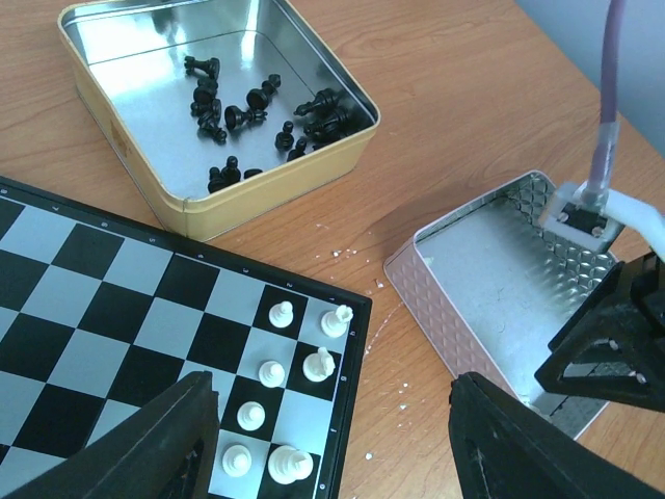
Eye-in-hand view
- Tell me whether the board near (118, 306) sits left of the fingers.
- Yes.
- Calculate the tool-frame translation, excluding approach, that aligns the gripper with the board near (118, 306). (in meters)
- 0.131 meters to the left, then 0.062 meters down.
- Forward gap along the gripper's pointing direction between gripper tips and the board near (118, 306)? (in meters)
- 0.136 meters.
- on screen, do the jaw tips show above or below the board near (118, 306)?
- Below.
